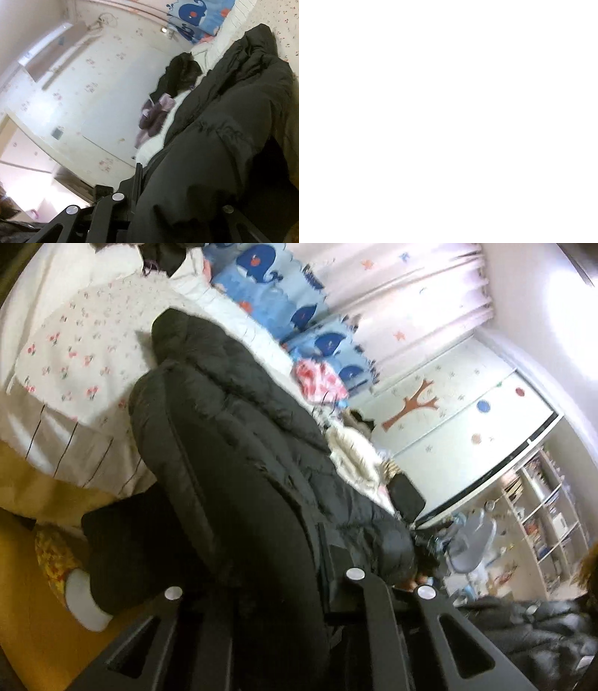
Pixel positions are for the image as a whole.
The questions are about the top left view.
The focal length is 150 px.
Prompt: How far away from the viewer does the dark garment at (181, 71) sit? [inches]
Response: 46.1in

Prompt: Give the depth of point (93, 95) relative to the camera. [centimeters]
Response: 138.6cm

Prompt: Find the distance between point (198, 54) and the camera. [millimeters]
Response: 1176mm

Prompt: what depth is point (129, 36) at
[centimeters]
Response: 175.7cm

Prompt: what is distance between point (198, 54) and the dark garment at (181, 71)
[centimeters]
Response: 24.6cm

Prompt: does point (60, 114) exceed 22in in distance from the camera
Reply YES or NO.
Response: YES

